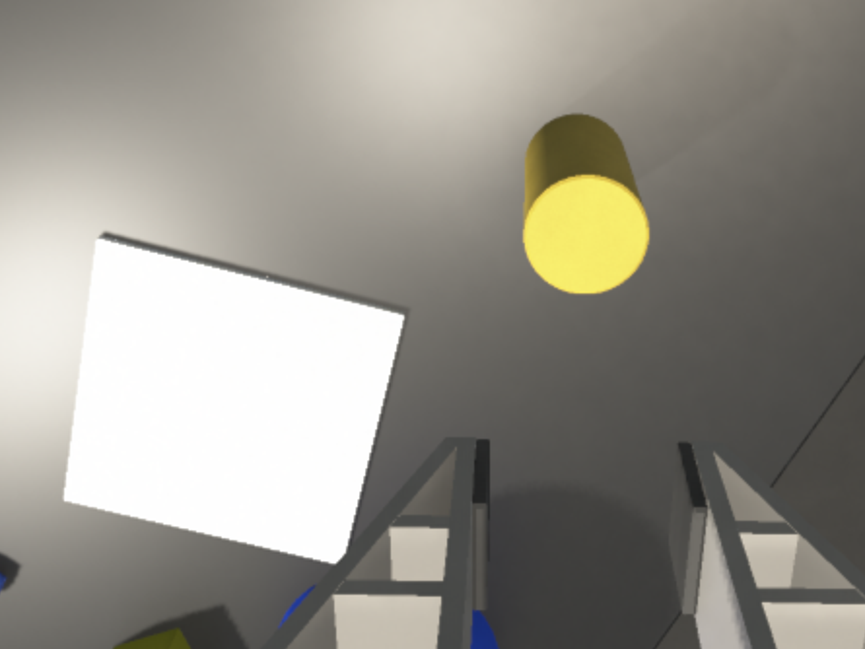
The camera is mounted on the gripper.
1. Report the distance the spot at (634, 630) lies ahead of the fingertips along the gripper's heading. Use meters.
Roughly 0.204 m.
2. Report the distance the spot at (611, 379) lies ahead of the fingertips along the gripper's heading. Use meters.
Roughly 0.210 m.
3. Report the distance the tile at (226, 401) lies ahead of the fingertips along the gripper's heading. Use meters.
Roughly 0.207 m.
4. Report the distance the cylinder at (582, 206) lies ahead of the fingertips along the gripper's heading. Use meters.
Roughly 0.142 m.
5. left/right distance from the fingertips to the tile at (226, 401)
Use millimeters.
That's 108 mm left.
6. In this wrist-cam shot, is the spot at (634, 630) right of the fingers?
Yes.
